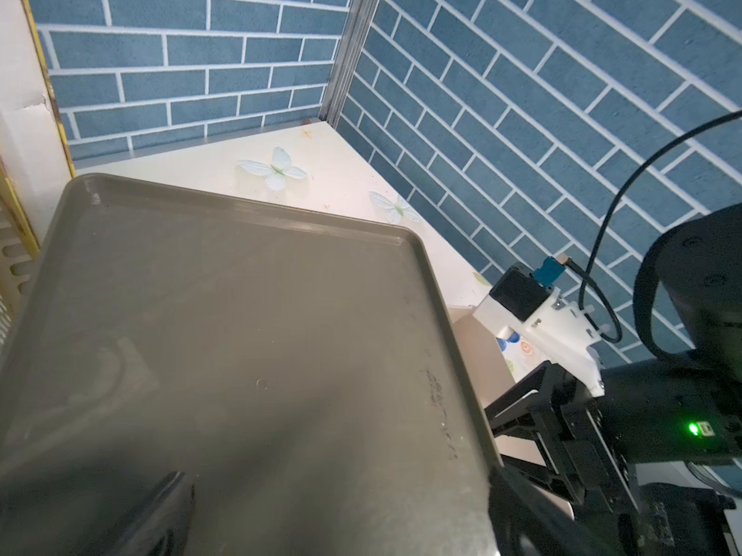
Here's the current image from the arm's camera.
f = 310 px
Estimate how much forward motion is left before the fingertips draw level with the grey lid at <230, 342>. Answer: 5.5 cm
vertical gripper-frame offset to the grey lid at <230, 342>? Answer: up by 0.8 cm
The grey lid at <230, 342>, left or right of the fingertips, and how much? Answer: left by 4.9 cm
